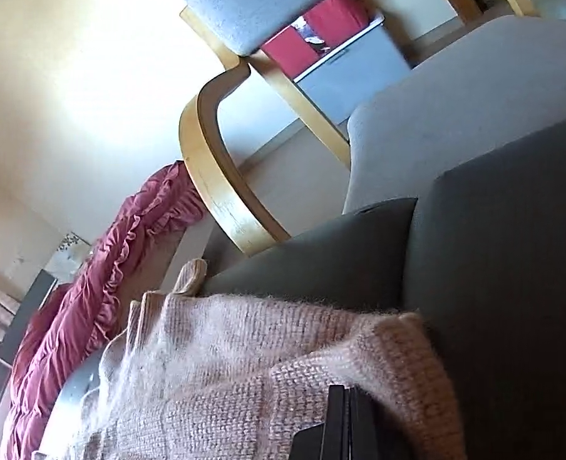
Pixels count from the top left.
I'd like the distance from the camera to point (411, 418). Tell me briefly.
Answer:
3.6 inches from the camera.
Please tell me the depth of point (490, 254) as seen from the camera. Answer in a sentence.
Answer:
Its depth is about 4.9 inches.
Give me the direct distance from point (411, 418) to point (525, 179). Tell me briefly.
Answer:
Estimated: 4.2 inches.
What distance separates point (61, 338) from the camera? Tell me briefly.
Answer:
Estimated at 44.2 inches.
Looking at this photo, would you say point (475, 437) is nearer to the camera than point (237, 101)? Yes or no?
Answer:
Yes.
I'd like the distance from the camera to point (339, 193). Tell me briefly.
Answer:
Depth: 57.4 inches.
